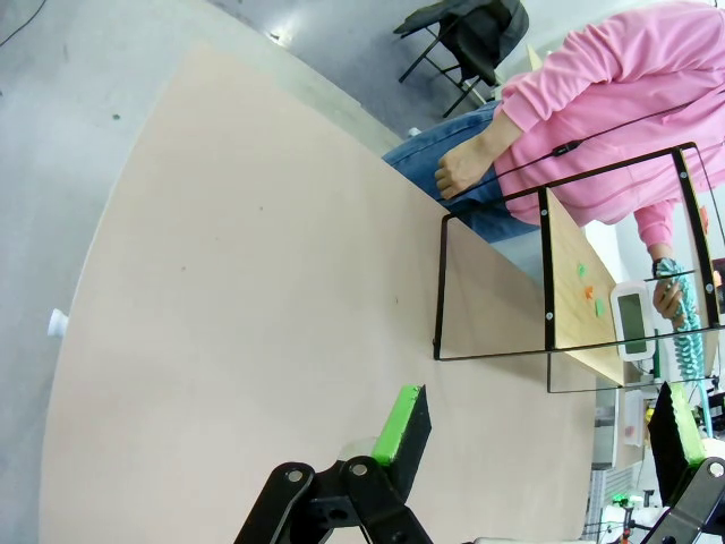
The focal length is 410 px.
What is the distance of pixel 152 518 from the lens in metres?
0.26
